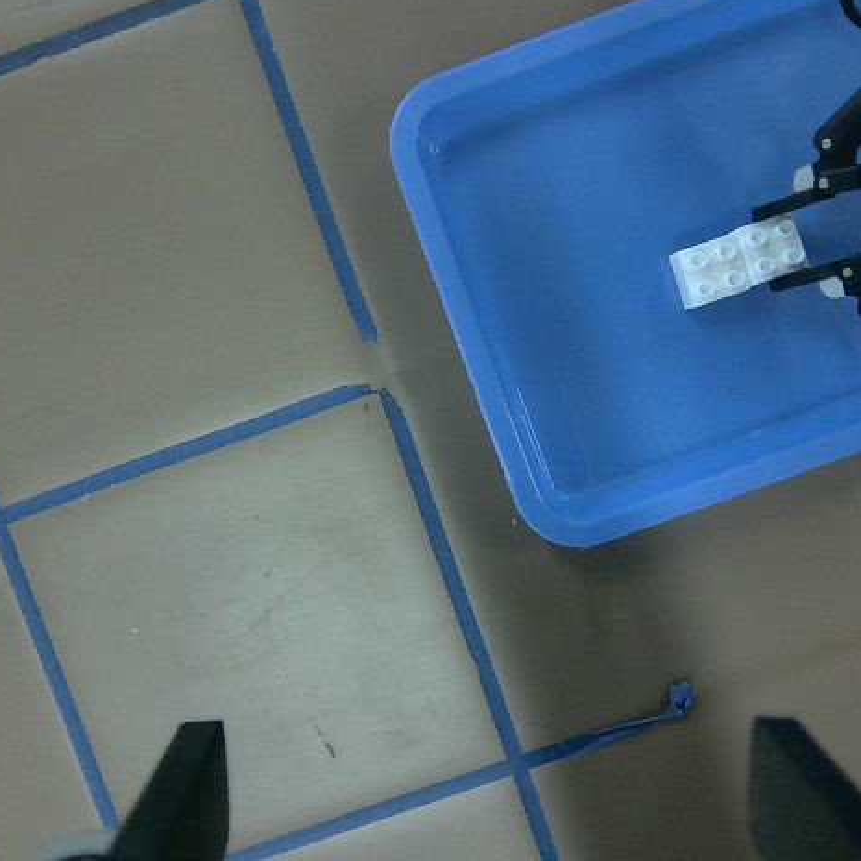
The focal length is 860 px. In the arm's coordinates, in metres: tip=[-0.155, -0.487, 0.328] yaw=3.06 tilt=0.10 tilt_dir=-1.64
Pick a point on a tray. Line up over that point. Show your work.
Tray: pixel (619, 139)
Going straight down, the gripper lands at: (454, 510)
Error right in the image ~ 0.098 m
Error up in the image ~ 0.208 m
Image right, in the arm's axes = (cos(yaw), sin(yaw)) = (cos(3.06), sin(3.06)) = (-0.997, 0.082)
Image up, in the arm's axes = (-sin(yaw), cos(yaw)) = (-0.082, -0.997)
Move = error right * image right + error up * image up = 0.098 * (-0.997, 0.082) + 0.208 * (-0.082, -0.997) = (-0.115, -0.199) m
Goal = tip + move = (-0.155, -0.487) + (-0.115, -0.199) = (-0.270, -0.686) m
Distance to move = sqrt((-0.115)**2 + (-0.199)**2) = 0.230 m
Lined up already (within 0.02 m)? 0.230 >= 0.02, so no
